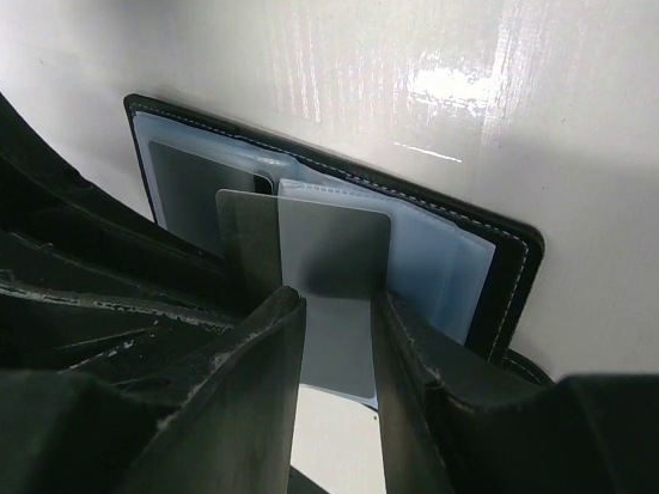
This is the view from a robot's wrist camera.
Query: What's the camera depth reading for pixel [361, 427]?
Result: The depth at pixel [361, 427] is 21.0 centimeters.
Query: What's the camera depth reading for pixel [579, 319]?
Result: The depth at pixel [579, 319] is 11.9 centimeters.
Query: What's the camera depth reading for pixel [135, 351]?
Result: The depth at pixel [135, 351] is 15.0 centimeters.
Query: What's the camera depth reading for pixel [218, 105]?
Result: The depth at pixel [218, 105] is 16.3 centimeters.
